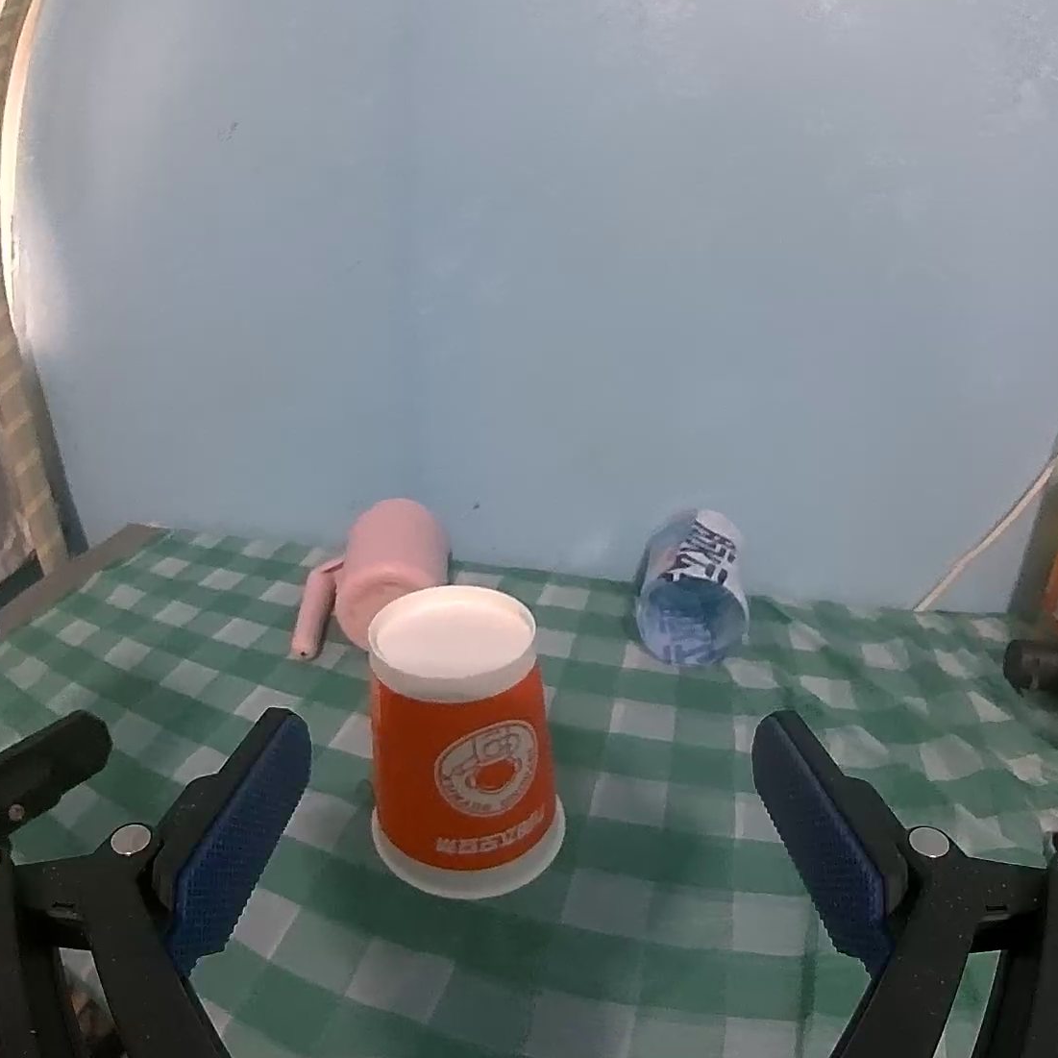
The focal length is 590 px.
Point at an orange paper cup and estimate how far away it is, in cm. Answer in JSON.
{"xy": [469, 814], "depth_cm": 20.1}
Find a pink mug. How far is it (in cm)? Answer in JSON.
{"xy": [394, 553], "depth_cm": 35.3}
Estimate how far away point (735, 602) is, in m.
0.335
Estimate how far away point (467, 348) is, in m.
0.418
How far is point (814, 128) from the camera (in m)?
0.290
